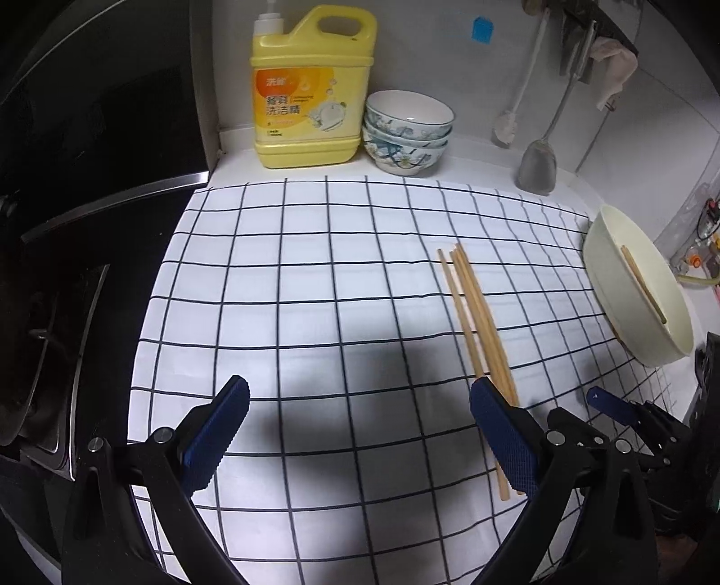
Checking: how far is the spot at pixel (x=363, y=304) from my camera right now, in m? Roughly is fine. 0.23 m from the camera.
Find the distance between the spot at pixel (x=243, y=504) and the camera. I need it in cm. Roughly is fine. 13 cm or so.
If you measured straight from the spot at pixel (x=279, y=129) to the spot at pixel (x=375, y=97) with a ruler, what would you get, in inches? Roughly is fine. Roughly 5 in.
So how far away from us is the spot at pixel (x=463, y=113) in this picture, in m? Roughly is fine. It's 0.36 m away.
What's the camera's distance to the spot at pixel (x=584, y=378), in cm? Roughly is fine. About 21 cm.
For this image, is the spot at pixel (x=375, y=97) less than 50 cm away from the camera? yes
